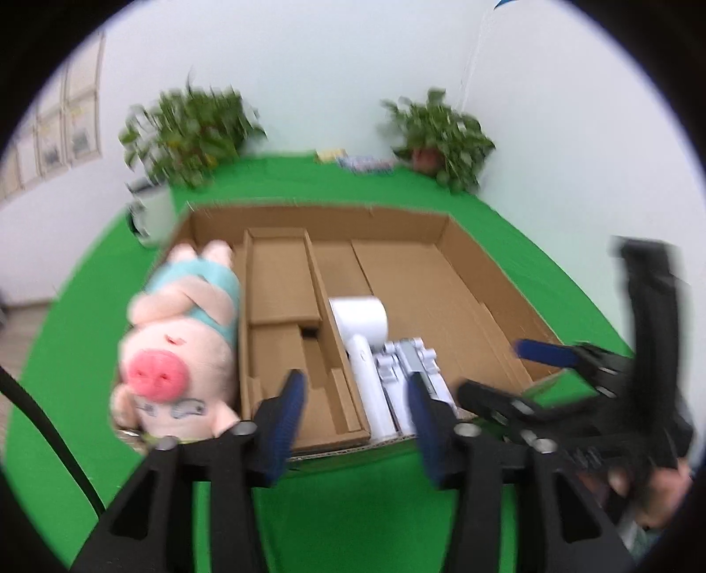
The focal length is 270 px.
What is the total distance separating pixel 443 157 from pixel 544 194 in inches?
15.85

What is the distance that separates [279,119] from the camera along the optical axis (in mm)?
848

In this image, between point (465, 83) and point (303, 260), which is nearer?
point (303, 260)

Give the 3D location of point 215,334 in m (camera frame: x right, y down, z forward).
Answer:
(-0.094, 0.020, 0.164)

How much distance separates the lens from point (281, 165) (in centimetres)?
79.3

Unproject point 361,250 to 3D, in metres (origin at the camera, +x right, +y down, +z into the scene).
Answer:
(0.010, -0.086, 0.426)

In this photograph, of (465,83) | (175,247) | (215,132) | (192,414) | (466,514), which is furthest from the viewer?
(465,83)

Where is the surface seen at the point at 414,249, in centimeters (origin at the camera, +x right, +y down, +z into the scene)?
(10.3, -9.6, 45.8)

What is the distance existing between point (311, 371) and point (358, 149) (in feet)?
3.454

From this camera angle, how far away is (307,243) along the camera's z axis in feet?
1.019

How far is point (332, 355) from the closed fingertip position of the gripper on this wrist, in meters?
0.092

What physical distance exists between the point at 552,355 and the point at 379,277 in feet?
0.840

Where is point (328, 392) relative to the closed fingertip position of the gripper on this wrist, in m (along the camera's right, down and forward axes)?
(-0.020, 0.032, 0.067)

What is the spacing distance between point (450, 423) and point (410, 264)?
362 millimetres

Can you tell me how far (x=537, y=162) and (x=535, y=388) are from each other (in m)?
0.779

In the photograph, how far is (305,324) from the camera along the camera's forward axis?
0.249 metres

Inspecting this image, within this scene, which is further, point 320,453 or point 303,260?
point 303,260

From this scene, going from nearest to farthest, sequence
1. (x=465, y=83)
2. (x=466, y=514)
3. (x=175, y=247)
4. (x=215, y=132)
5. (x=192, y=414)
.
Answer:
1. (x=466, y=514)
2. (x=192, y=414)
3. (x=175, y=247)
4. (x=215, y=132)
5. (x=465, y=83)

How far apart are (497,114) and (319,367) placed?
1067 mm

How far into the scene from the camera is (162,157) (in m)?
0.568

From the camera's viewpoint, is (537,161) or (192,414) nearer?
(192,414)

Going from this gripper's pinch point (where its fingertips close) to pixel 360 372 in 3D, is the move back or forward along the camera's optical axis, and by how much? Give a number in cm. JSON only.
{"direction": "forward", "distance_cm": 9.3}

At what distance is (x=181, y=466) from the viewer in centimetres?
5.6

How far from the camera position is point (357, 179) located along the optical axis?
0.765 m

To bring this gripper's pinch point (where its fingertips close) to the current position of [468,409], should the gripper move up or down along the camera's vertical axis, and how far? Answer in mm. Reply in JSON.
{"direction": "down", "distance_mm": 23}

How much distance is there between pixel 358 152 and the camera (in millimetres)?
1022

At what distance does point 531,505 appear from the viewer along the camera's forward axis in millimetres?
44
